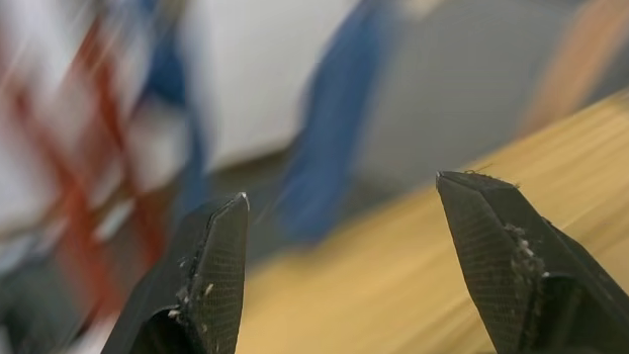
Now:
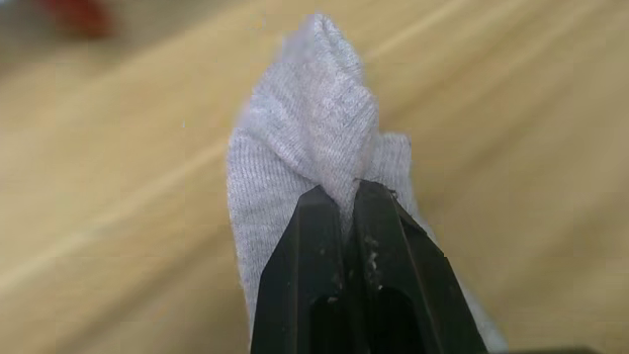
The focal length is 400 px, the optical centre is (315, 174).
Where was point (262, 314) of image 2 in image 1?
on the gripper
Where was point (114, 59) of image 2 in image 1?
hidden
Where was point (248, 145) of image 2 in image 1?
out of view
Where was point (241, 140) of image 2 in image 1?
out of view
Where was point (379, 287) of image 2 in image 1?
on the gripper
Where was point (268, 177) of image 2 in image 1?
out of view
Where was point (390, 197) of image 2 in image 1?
on the gripper
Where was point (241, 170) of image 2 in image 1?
out of view
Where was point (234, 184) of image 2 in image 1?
out of view
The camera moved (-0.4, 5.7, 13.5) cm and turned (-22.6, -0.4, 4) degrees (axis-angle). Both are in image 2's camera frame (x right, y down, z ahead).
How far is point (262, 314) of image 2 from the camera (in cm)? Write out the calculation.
In image 1: it moves with the camera, so can't triangulate
Depth by eye ≈ 6.4 cm
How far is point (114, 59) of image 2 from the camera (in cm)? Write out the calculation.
In image 1: hidden, so can't triangulate
Depth by eye ≈ 18.1 cm
